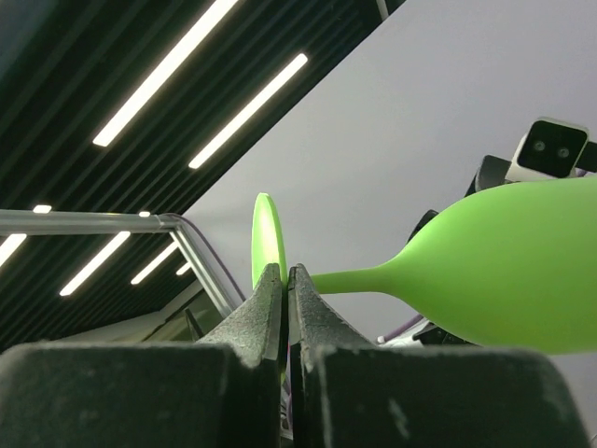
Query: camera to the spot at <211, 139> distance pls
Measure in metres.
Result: 3.00 m
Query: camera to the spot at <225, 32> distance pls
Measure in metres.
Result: 2.24 m
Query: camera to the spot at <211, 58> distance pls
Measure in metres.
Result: 2.34 m
